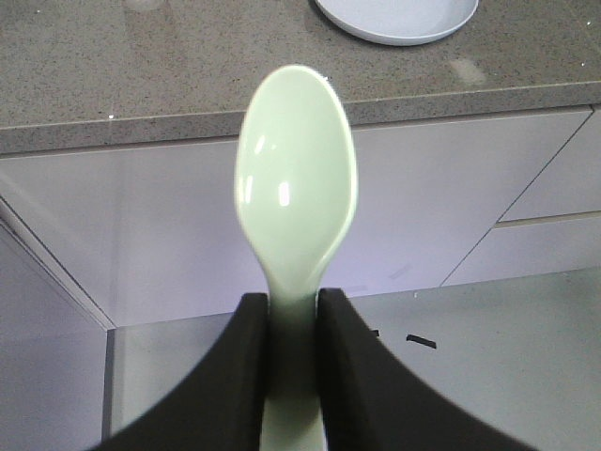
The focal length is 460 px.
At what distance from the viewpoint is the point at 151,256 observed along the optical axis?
0.811 m

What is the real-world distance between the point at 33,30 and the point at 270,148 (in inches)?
22.67

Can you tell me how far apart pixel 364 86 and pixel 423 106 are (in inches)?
3.04

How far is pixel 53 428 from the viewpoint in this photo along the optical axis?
0.739 meters

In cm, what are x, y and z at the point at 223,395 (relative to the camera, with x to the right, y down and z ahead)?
(-1.0, 3.0, 7.2)

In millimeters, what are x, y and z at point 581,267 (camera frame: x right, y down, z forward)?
(779, 167, 1224)

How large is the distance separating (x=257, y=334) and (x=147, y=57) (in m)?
0.527

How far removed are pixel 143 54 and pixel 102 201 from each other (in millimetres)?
213

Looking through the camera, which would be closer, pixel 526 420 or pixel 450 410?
pixel 450 410

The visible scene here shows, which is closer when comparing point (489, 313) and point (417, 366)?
point (417, 366)

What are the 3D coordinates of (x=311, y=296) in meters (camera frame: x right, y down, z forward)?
(0.006, 0.024, 0.117)

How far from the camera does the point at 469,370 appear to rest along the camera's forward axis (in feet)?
4.007

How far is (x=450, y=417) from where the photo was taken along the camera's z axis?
66mm

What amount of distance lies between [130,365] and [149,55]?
876 mm

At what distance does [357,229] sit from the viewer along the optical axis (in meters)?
0.831

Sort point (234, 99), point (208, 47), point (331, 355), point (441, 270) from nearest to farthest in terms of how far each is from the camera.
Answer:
point (331, 355)
point (234, 99)
point (208, 47)
point (441, 270)

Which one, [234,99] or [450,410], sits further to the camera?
[234,99]

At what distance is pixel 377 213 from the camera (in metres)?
0.791

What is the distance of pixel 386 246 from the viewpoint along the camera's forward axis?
3.021ft

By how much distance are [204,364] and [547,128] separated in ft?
2.262

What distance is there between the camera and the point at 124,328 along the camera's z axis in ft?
3.979

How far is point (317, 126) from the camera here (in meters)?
0.122

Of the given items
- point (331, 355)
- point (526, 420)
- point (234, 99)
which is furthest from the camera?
point (526, 420)
